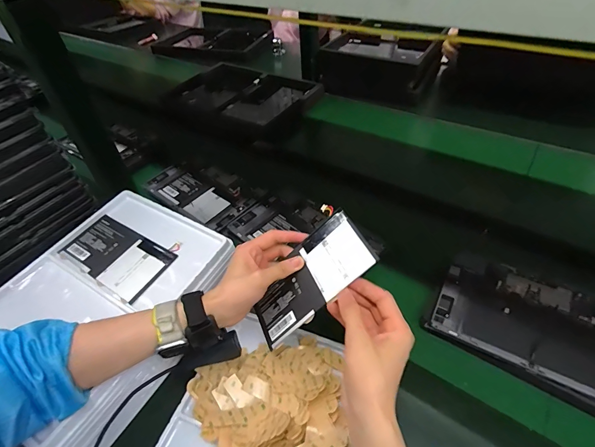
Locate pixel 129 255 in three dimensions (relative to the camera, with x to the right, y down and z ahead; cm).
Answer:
(-25.7, 4.9, 51.1)

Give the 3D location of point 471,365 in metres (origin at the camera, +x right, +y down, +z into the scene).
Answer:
(0.240, 0.196, 0.477)

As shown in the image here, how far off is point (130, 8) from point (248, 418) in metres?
2.038

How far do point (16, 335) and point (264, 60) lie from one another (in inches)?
49.68

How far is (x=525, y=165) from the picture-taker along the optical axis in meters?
0.860

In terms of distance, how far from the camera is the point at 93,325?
384mm

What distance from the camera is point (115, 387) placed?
402mm

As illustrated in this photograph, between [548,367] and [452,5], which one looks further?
[548,367]

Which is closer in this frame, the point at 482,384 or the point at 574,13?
the point at 574,13

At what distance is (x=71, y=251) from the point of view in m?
0.523

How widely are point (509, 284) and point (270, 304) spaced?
37.1 centimetres

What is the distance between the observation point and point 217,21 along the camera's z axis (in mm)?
1676

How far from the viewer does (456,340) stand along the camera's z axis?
482mm

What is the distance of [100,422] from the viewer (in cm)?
39.7

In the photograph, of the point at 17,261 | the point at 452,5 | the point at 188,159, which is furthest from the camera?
the point at 188,159

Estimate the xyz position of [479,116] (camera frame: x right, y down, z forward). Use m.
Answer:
(0.545, -0.324, 1.039)

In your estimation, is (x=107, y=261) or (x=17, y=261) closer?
(x=107, y=261)

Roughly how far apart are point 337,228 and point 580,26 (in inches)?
11.19

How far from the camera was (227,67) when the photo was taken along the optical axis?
1.167 m

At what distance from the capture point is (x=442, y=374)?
46.9 centimetres

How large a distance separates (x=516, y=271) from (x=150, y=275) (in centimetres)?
56.2

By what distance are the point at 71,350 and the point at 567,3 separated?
479 mm

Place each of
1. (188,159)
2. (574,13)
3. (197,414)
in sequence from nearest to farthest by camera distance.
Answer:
(574,13) → (197,414) → (188,159)
